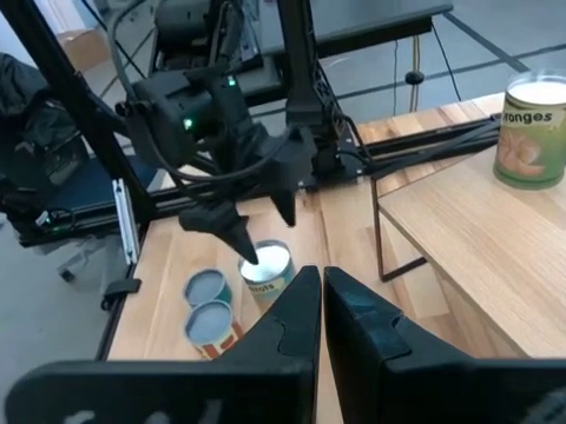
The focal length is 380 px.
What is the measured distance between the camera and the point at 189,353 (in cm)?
51.5

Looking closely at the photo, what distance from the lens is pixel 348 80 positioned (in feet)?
9.280

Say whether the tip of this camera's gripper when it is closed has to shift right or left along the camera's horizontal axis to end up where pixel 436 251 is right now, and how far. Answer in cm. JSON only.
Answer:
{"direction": "right", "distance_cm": 13.6}

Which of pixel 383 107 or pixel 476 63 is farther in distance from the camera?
pixel 476 63

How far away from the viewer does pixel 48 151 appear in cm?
171.3

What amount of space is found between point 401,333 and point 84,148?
7.137 ft

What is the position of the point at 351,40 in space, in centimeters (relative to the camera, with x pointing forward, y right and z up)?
(91.0, 16.6, 41.1)

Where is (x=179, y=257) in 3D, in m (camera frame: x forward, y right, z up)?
(0.657, -0.177, -0.078)

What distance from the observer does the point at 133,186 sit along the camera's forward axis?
70.0 centimetres

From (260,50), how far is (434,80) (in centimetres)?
191.1

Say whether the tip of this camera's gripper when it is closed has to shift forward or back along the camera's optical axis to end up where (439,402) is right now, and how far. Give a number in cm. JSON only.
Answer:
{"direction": "back", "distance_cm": 6.8}

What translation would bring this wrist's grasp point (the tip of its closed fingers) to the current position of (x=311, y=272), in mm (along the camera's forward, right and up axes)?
(-11, -4, 3)

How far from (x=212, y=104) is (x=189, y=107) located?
3.2 centimetres

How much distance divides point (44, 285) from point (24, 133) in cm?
76.1

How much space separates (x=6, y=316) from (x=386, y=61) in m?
2.899

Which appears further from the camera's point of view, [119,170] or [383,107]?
[383,107]

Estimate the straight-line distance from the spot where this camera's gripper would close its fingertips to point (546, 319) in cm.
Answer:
27.4

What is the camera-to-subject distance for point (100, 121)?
1.989 feet

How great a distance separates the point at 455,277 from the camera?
337mm

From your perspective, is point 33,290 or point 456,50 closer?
point 33,290

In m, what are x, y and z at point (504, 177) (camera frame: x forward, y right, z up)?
(0.404, 0.237, 0.037)

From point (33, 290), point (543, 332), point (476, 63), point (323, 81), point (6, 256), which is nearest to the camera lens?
point (543, 332)

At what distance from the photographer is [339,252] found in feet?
1.922

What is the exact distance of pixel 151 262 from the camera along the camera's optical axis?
2.185ft

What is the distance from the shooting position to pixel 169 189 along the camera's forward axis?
77.8 centimetres

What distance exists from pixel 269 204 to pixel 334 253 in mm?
178

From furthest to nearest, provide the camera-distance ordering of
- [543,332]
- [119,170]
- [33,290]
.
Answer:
1. [33,290]
2. [119,170]
3. [543,332]
